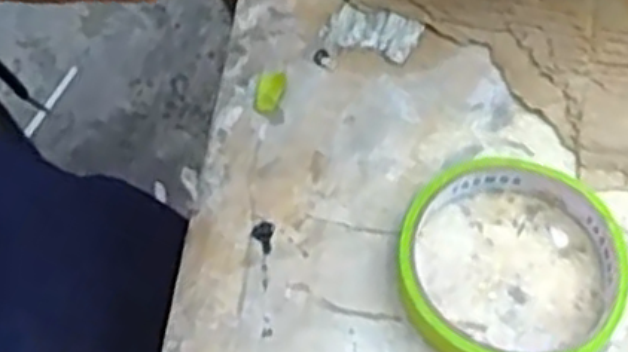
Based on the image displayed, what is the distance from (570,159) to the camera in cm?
40.4

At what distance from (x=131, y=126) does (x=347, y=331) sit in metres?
0.699

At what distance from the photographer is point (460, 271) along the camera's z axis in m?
0.383

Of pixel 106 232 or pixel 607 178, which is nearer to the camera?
pixel 607 178

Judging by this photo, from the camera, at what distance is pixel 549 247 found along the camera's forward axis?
0.386m

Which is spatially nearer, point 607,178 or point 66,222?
point 607,178

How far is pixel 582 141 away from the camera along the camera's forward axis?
0.405 m

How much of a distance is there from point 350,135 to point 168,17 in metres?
0.705

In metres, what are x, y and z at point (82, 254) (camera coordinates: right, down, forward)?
(-0.104, 0.036, 0.443)

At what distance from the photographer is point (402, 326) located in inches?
14.69

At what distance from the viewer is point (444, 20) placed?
0.430m

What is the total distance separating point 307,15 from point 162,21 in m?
0.664

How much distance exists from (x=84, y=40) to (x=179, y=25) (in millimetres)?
105

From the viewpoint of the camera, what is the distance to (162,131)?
1029 millimetres

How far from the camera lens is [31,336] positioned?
0.421 meters

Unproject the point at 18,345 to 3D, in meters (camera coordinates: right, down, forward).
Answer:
(-0.125, 0.072, 0.417)

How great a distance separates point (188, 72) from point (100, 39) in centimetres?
10.6

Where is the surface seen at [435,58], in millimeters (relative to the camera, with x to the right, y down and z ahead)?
(54, -52, 427)

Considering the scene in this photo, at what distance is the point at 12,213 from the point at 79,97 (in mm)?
624

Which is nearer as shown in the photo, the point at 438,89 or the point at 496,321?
the point at 496,321

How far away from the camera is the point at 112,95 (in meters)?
1.045
